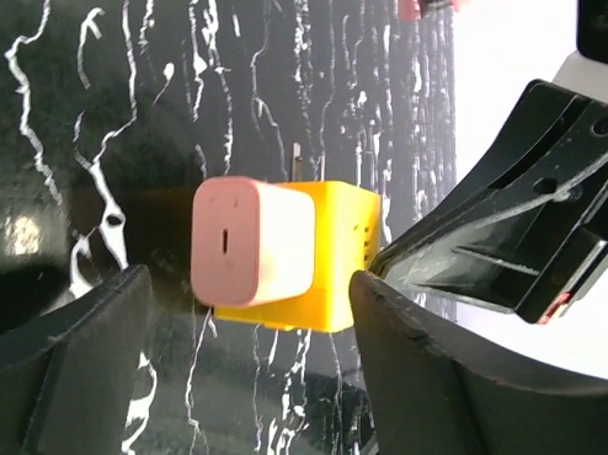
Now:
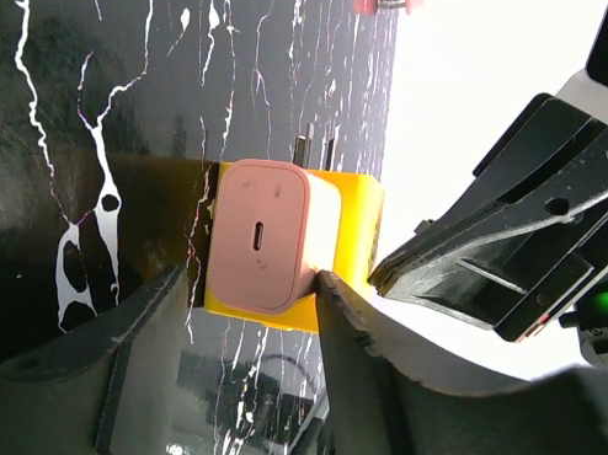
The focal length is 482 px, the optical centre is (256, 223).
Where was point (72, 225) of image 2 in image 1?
[81, 238]
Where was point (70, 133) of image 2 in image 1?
[71, 172]
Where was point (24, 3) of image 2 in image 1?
[22, 89]
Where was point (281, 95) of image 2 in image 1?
[291, 115]
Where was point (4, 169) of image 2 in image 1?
[20, 202]
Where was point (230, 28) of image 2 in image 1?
[220, 69]
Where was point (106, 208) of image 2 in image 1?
[110, 225]
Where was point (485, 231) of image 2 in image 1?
[473, 218]
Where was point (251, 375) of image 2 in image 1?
[295, 371]
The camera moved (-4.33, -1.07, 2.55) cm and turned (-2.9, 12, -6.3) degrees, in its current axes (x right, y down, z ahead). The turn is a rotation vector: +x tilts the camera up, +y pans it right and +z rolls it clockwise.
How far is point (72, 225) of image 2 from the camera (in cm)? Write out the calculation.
Match in image 1: (81, 238)
Lens distortion: small
Corrected for the turn = (81, 238) rotated by (2.9, -12, 6.3) degrees = (-44, 186)
Disparity in x = -44 - 72 = -116 px
Pixels from centre = -44 - 256 = -300 px
Depth = (focal length · move right - pixels from centre · move ahead) / disparity = (482 · (-4.33) - (-300) · 2.55) / (-116) = (-2087.06 - (-765)) / (-116) = -1322.06 / (-116) = 11.4 cm
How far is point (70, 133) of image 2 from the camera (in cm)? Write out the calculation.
Match in image 1: (71, 172)
Lens distortion: small
Corrected for the turn = (71, 172) rotated by (2.9, -12, 6.3) degrees = (-50, 111)
Disparity in x = -50 - 70 = -120 px
Pixels from centre = -50 - 256 = -306 px
Depth = (focal length · move right - pixels from centre · move ahead) / disparity = (482 · (-4.33) - (-306) · 2.55) / (-120) = (-2087.06 - (-780.3)) / (-120) = -1306.76 / (-120) = 10.9 cm
